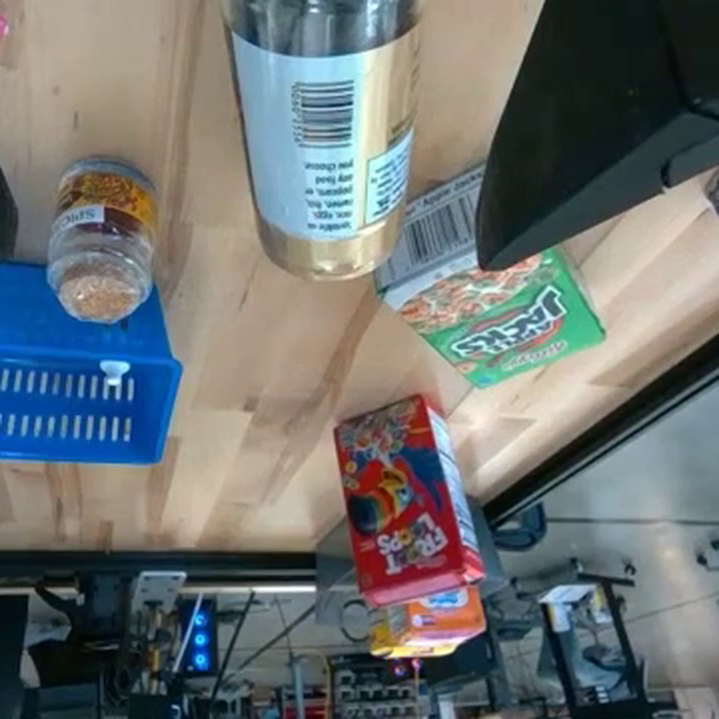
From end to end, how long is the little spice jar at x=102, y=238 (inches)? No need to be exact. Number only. 3
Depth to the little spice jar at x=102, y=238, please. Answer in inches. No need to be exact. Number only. 11
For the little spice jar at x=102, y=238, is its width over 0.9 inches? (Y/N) Y
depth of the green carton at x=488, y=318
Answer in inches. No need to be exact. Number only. 14
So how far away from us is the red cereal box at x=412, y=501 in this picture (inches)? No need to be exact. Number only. 19
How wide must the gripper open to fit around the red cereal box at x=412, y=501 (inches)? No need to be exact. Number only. 4
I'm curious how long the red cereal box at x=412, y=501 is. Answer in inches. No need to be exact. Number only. 6
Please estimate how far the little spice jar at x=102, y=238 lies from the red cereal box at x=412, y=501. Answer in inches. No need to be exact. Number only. 12
